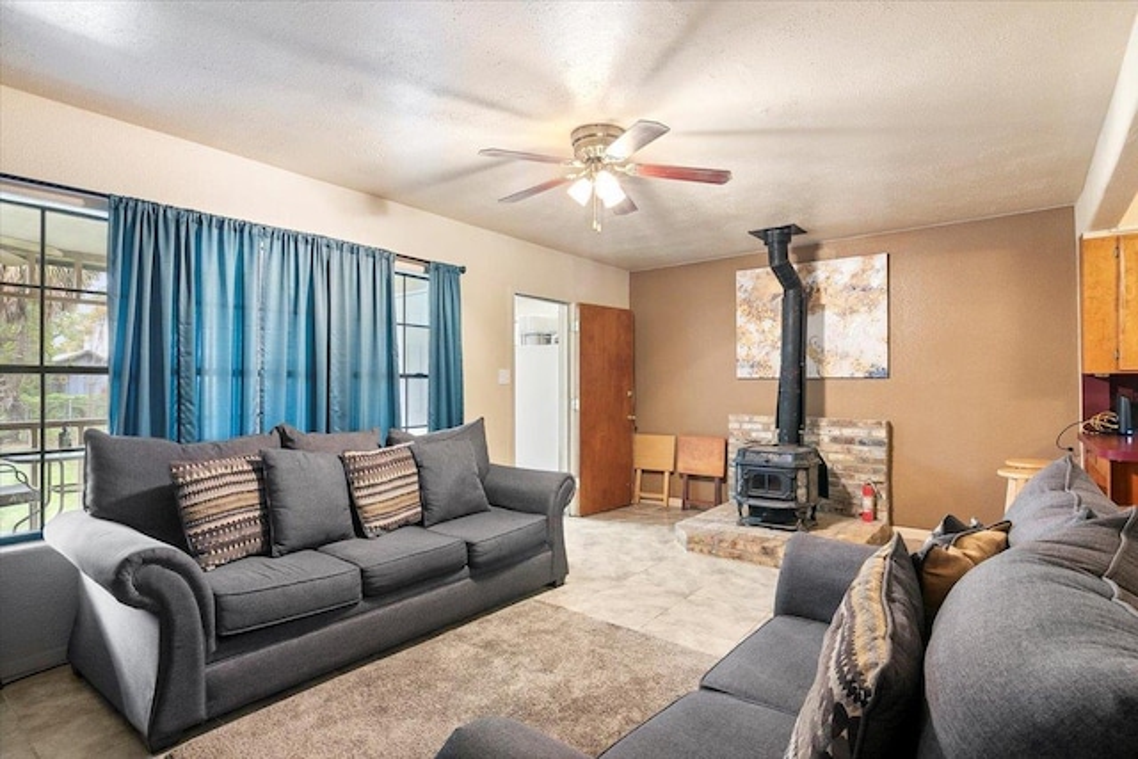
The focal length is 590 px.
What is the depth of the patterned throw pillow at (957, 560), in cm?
127.1
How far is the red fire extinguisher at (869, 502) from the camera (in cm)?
487.9
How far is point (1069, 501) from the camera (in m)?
1.494
